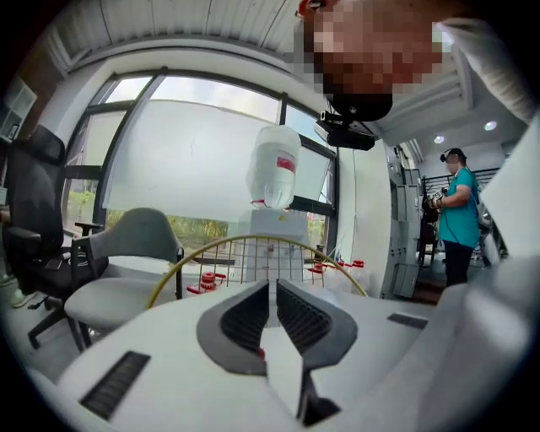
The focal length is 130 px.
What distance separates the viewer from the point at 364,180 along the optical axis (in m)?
1.186

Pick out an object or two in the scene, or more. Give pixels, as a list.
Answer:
- grey office chair [126, 253]
- water dispenser [274, 178]

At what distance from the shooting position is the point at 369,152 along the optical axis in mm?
1103

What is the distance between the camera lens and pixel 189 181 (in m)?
0.975

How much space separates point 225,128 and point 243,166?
448mm

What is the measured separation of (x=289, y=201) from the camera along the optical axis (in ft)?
2.122

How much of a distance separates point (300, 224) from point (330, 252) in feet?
3.959

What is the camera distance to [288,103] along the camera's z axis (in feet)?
4.413

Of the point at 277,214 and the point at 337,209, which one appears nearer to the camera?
the point at 277,214

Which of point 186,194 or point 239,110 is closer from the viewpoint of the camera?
point 186,194

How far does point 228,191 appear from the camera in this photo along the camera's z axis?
1103 mm

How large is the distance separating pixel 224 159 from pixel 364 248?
5.365 ft

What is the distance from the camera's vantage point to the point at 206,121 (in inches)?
39.58

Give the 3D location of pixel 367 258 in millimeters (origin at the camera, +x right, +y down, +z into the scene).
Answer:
(984, 421, 1063)

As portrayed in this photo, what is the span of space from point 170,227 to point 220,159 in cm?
78.4

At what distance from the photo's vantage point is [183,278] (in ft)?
2.082

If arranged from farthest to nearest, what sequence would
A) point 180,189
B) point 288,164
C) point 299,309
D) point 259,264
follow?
point 180,189
point 288,164
point 259,264
point 299,309

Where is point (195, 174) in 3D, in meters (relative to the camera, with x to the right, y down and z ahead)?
(-0.655, -0.377, 0.993)
